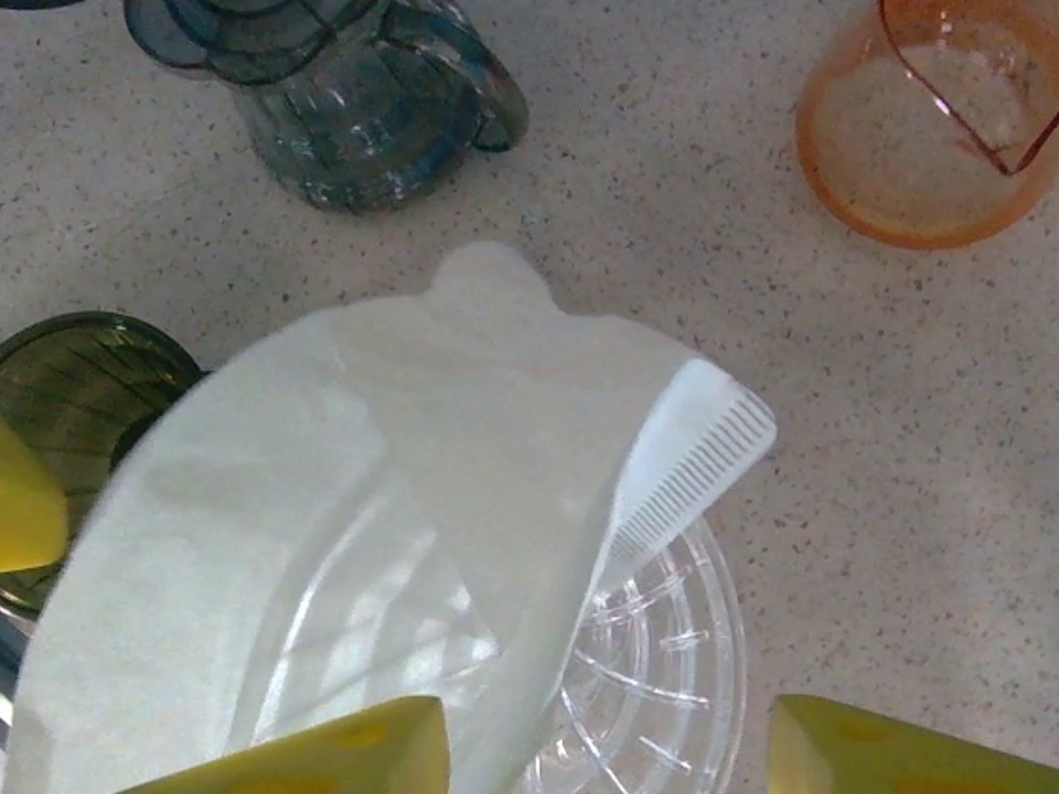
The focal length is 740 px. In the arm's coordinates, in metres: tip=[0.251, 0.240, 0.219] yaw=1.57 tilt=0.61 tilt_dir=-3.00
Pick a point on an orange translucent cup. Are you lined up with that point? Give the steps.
Orange translucent cup: pixel (937, 111)
Spot straight below the gripper: (656, 619)
Offset right in the picture ≈ 0.123 m
Offset up in the picture ≈ 0.208 m
Picture right, in the arm's axes = (cos(yaw), sin(yaw)) = (cos(1.57), sin(1.57)) = (0.001, 1.000)
Picture up, in the arm's axes = (-sin(yaw), cos(yaw)) = (-1.000, 0.001)
Move = offset right · picture right + offset up · picture up = 0.123 · (0.001, 1.000) + 0.208 · (-1.000, 0.001) = (-0.208, 0.123) m
New position = tip + move = (0.251, 0.240) + (-0.208, 0.123) = (0.043, 0.363) m
Distance to move = √((-0.208)² + 0.123²) = 0.242 m
Lined up (within 0.02 m)? 0.242 ≥ 0.02, so no
